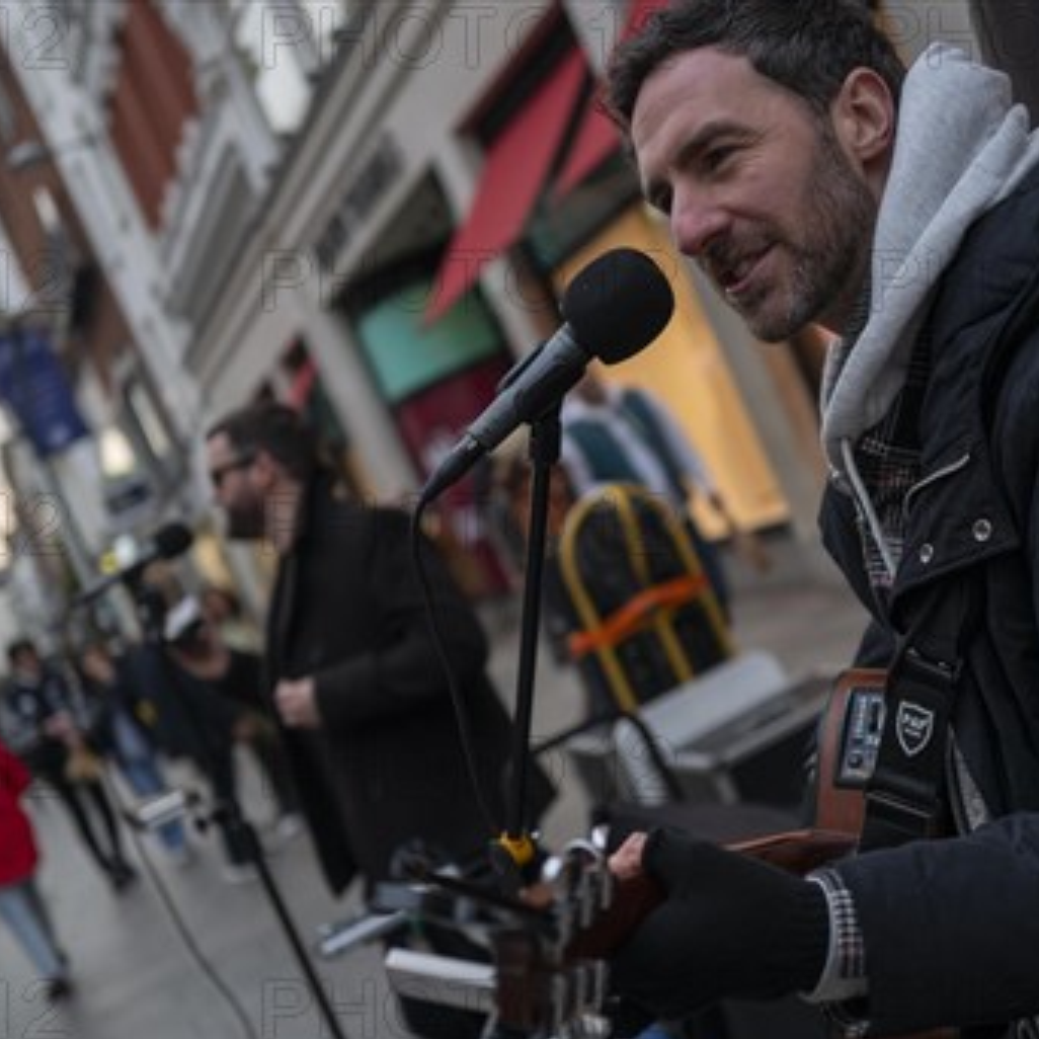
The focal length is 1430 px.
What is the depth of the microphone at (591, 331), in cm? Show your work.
Edge pixels: (423, 487), (675, 305)
Physical span parallel to the image plane ≈ 36.7 cm
Span in the image = sqrt((675 - 423)^2 + (487 - 305)^2) = 311 px
Depth = focal length * physical span / span in the image = 1430 * 36.7 / 311 = 168.7 cm
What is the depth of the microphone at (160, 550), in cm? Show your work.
Edge pixels: (78, 597), (194, 537)
Physical span parallel to the image plane ≈ 37.6 cm
Span in the image = sqrt((194 - 78)^2 + (597 - 537)^2) = 131 px
Depth = focal length * physical span / span in the image = 1430 * 37.6 / 131 = 410.4 cm
